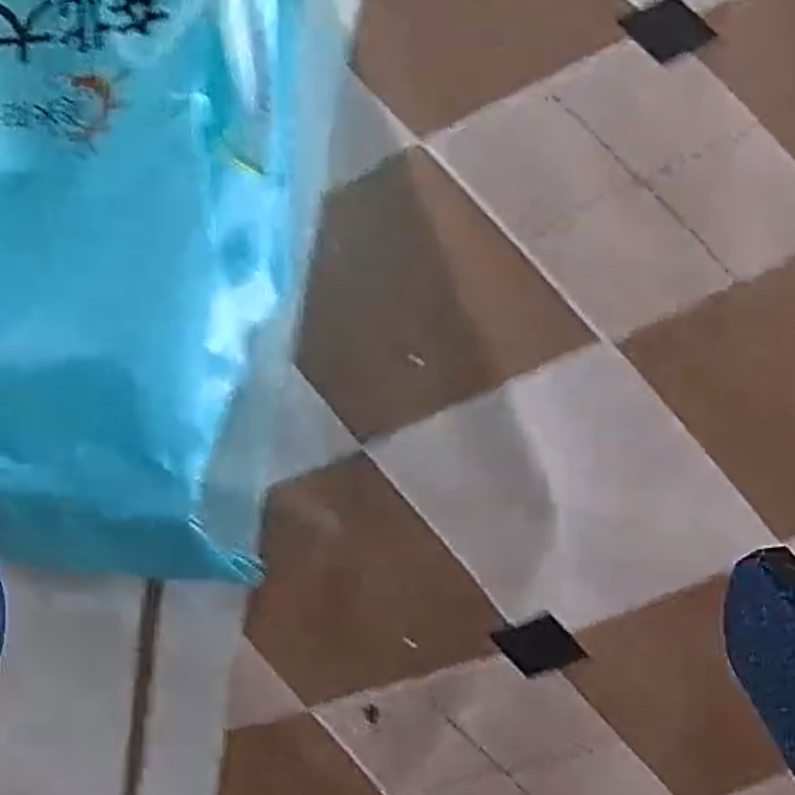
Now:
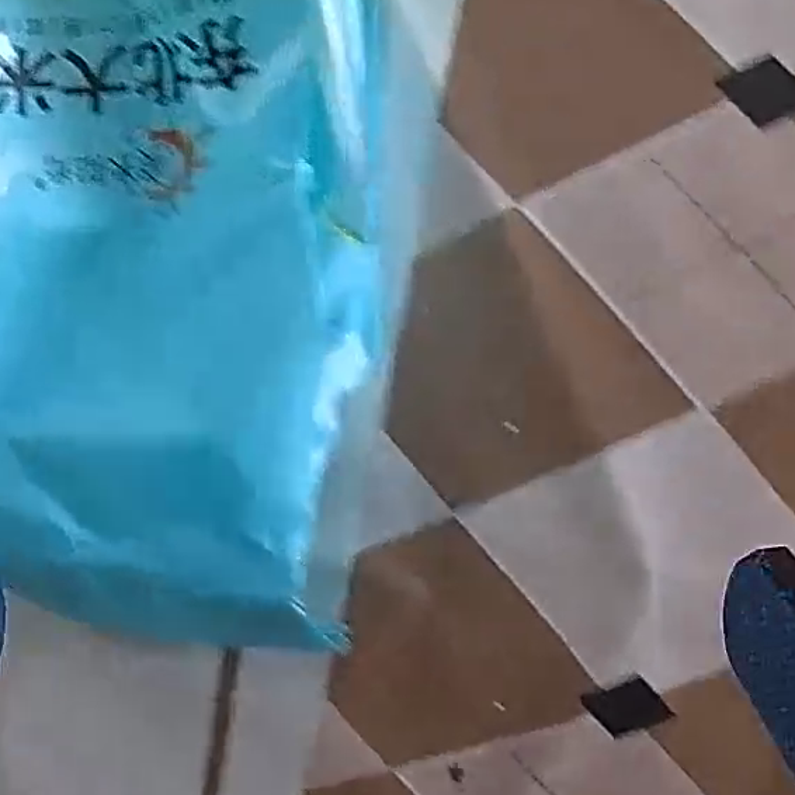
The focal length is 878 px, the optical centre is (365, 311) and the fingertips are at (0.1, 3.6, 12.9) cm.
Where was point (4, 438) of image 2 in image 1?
out of view
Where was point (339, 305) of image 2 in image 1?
[240, 235]
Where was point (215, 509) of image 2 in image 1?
[121, 431]
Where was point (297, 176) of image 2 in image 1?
[193, 107]
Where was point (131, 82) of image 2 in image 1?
[56, 32]
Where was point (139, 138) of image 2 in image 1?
[62, 84]
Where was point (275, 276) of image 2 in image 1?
[177, 205]
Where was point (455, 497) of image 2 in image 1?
[364, 431]
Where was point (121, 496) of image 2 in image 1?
[36, 422]
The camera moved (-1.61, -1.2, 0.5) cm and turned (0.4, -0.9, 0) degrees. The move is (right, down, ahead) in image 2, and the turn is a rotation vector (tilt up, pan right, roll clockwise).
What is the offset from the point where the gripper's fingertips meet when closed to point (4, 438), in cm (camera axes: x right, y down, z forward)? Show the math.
In image 1: out of view, so can't triangulate
Depth ≈ 16.6 cm
Right of the camera ≈ -7.3 cm
Down from the camera ≈ 2.6 cm
From the fingertips = (right, down, depth) − fingertips = (-7.3, 2.6, 16.6) − (0.1, 3.6, 12.9) = (-7.4, -1.0, 3.7) cm
Between the fingers? no
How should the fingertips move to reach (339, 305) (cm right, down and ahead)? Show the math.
In image 1: (240, 235)
Lens distortion: small
With the camera's turn undone = (240, 235) rotated by (-0.4, 0.9, 0) degrees = (254, 241)
Parallax in x = 254 − 339 = -85 px
Pixels from centre = 254 − 365 = -111 px
Depth = (focal length × move right − pixels from centre × move ahead) / parallax = (878 × (-1.61) − (-111) × 0.5) / (-85) = (-1413.58 − (-55.5)) / (-85) = -1358.08 / (-85) = 16.0 cm
Right of the camera = (x − centre x) × depth / focal length = (339 − 365) × 16.0 / 878 = -0.5 cm
Down from the camera = (y − centre y) × depth / focal length = (305 − 311) × 16.0 / 878 = -0.1 cm
From the fingertips = (right, down, depth) − fingertips = (-0.5, -0.1, 16.0) − (0.1, 3.6, 12.9) = (-0.6, -3.7, 3.1) cm
Between the fingers? no
